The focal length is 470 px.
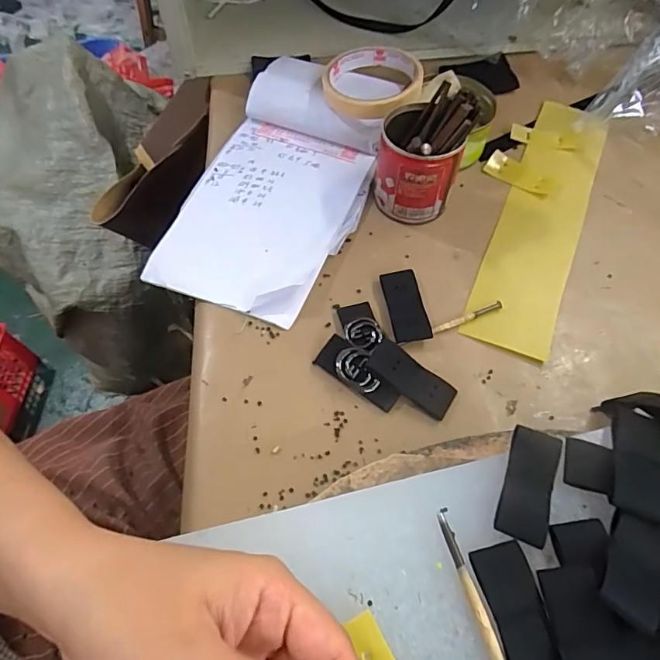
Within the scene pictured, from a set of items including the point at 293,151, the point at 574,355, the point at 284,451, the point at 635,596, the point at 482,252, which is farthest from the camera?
the point at 293,151

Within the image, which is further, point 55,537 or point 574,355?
point 574,355

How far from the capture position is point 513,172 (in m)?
0.433

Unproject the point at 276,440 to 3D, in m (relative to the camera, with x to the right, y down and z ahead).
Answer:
(-0.034, 0.071, 0.298)

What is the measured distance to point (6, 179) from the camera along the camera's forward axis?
0.816 meters

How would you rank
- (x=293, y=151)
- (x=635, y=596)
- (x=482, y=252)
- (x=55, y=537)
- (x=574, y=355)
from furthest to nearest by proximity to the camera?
(x=293, y=151) > (x=482, y=252) > (x=574, y=355) > (x=635, y=596) > (x=55, y=537)

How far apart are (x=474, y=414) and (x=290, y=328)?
0.142 metres

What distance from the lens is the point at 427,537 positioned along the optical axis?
0.239 m

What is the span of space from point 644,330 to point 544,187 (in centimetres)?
15.3

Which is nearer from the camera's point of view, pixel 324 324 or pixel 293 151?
pixel 324 324

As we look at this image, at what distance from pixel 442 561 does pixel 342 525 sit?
0.053 m

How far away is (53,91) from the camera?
0.812 meters

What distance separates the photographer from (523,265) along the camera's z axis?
0.375 meters

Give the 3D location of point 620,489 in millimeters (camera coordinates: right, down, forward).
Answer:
(151, 83, 243)

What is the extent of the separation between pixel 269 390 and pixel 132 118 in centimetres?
77.3

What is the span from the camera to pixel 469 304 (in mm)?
353

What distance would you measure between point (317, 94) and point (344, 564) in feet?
1.261

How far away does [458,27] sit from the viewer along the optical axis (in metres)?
0.508

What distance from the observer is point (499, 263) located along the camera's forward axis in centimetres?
37.6

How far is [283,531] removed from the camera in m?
0.241

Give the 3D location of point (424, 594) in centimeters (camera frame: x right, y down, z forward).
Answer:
(4.6, 12.9, 22.7)

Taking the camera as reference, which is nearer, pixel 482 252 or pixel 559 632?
pixel 559 632

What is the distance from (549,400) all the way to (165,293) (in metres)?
0.654
